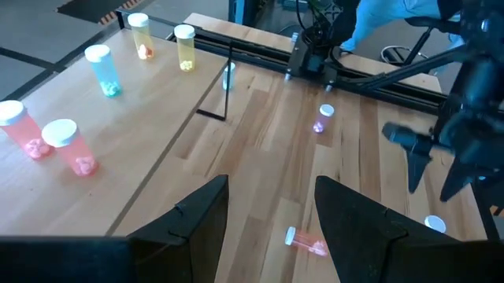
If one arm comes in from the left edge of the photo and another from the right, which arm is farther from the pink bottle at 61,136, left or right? Right
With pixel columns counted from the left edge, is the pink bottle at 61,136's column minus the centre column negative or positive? Negative
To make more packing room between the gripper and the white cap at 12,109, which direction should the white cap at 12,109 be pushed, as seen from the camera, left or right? Left
